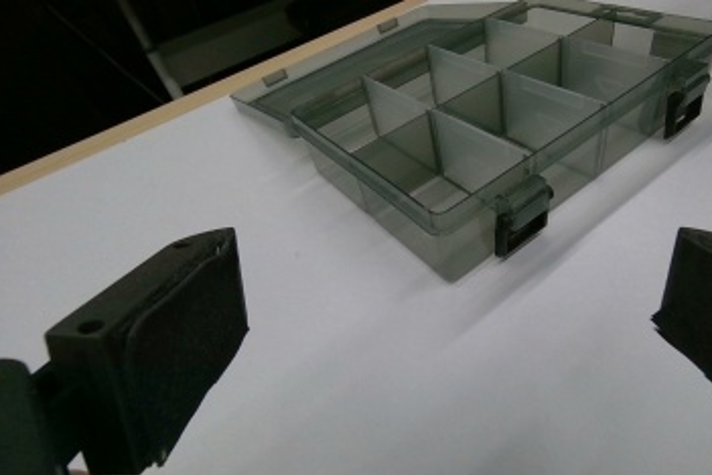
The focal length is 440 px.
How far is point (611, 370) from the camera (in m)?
0.151
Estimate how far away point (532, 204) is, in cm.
17.6
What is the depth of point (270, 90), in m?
0.357
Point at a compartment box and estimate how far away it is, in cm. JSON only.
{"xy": [471, 147], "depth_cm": 20.5}
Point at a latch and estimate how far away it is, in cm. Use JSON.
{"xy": [524, 206], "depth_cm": 17.4}
